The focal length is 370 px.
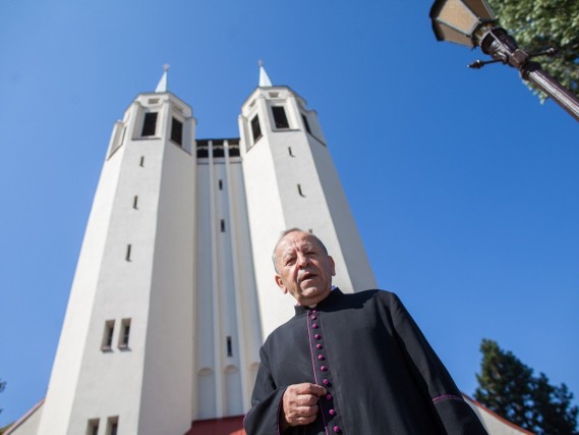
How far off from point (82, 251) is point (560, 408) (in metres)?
36.5

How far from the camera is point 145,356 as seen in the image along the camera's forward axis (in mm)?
10430

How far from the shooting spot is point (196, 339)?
13.3 meters

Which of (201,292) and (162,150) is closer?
(201,292)

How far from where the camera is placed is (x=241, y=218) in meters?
17.6

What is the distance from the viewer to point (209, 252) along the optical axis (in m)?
16.1

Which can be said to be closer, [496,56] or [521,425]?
[496,56]

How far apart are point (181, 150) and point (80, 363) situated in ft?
38.6

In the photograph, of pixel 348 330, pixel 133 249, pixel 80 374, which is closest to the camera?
pixel 348 330

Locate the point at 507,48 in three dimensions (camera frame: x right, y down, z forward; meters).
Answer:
(2.34, -1.82, 3.99)

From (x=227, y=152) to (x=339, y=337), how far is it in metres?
20.0

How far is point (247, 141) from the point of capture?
67.3ft

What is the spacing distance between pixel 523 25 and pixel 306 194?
29.3ft

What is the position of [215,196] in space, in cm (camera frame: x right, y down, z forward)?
(-379, -109, 1862)

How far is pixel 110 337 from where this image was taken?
36.1 ft

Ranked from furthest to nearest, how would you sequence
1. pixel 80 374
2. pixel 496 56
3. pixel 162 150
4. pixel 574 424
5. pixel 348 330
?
pixel 574 424 > pixel 162 150 > pixel 80 374 > pixel 496 56 > pixel 348 330

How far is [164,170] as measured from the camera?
16550mm

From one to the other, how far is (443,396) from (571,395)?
39880mm

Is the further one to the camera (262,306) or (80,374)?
(262,306)

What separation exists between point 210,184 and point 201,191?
582 millimetres

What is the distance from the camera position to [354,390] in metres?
2.02

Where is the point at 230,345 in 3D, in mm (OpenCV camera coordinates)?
(-2176, 4701, 13441)

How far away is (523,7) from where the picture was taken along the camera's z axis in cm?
1086
